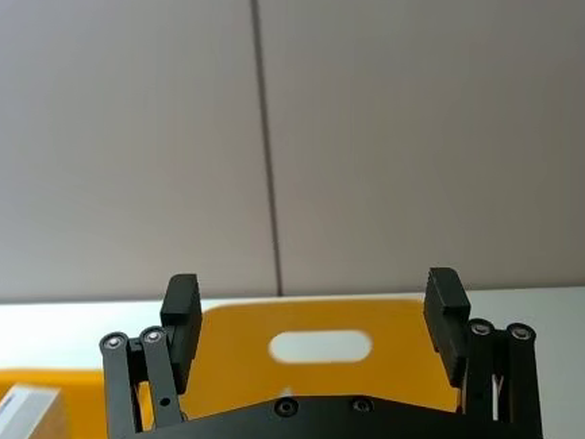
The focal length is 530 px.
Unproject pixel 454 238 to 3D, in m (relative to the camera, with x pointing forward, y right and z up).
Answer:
(0.563, 0.172, -0.020)

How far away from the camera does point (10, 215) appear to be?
561 millimetres

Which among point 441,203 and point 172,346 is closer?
point 172,346

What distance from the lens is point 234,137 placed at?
50.6cm

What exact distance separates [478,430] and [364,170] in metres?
0.42

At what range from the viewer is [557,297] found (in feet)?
1.85

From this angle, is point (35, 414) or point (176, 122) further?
point (176, 122)

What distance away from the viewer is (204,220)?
55.7cm

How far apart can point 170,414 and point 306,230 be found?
43.6 cm

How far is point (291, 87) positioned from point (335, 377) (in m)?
0.26

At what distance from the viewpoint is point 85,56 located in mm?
477

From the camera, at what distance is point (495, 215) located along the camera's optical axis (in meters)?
0.55

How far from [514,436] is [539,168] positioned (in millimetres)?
456

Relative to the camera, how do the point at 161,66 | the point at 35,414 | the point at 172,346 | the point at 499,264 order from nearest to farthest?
the point at 172,346, the point at 35,414, the point at 161,66, the point at 499,264

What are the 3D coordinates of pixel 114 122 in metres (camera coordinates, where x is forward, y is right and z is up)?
(0.503, -0.169, 0.092)

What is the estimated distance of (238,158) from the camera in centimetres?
51.7

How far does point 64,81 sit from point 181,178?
13.9 cm

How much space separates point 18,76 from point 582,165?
54.0cm

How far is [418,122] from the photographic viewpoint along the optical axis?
1.605 ft

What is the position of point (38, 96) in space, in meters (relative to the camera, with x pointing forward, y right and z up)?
(0.495, -0.238, 0.115)

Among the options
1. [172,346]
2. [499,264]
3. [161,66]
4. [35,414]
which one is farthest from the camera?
[499,264]

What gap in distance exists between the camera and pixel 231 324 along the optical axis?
15.96 inches

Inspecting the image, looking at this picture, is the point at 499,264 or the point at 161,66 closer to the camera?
the point at 161,66
